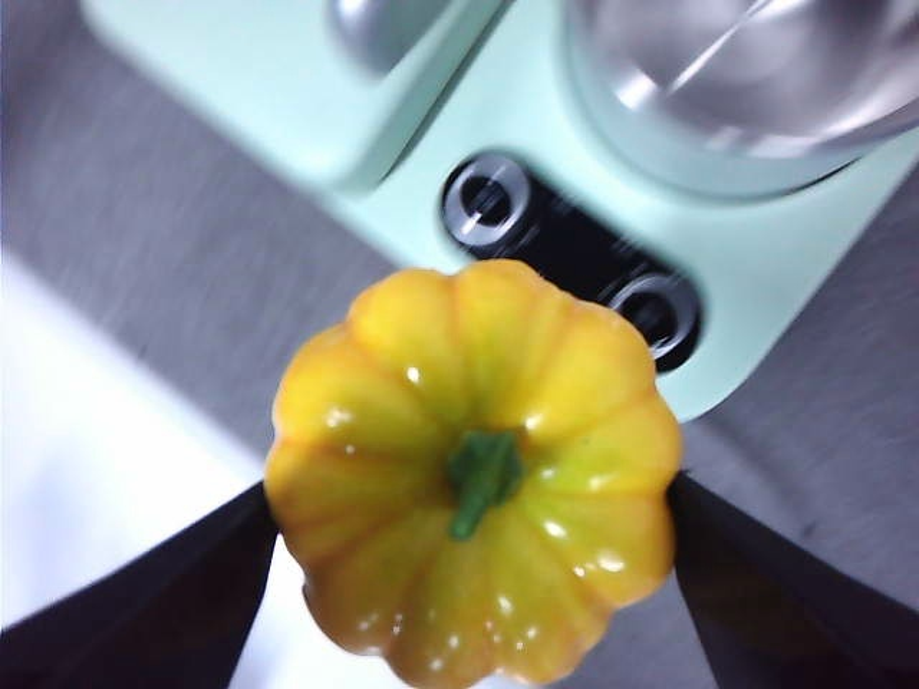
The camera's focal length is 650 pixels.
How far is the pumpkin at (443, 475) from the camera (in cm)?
10.7
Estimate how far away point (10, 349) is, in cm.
40.5
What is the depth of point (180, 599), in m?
0.09
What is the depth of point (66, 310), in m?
0.40
